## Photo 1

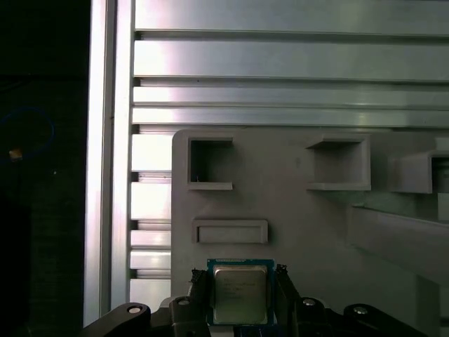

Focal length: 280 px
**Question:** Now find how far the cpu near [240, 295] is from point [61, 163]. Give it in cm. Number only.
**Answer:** 113.3

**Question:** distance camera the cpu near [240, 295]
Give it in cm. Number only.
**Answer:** 14.7

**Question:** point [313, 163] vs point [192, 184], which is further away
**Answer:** point [313, 163]

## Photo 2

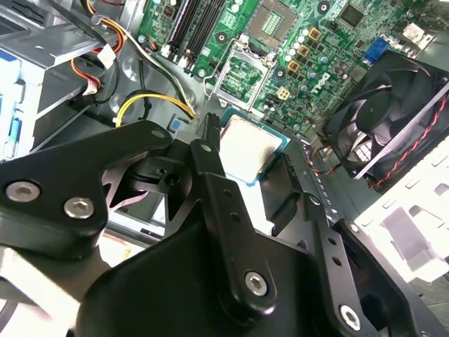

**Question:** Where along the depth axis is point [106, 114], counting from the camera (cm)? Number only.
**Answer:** 35.0

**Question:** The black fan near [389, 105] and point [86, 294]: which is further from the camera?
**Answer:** black fan near [389, 105]

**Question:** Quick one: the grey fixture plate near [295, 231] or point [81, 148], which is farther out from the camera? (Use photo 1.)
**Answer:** point [81, 148]

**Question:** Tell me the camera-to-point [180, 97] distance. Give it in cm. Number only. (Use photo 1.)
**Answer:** 23.4

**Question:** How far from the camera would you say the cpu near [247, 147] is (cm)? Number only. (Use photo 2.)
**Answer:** 16.2

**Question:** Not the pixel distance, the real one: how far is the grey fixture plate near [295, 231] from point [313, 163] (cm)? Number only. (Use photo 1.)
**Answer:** 5.7

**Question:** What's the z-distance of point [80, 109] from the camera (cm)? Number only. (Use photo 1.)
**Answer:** 108.1

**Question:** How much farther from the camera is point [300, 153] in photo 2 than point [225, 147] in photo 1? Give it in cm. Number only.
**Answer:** 10.0

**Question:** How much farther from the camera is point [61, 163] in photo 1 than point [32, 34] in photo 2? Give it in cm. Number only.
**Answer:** 88.0

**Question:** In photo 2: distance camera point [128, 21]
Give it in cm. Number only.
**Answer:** 29.2

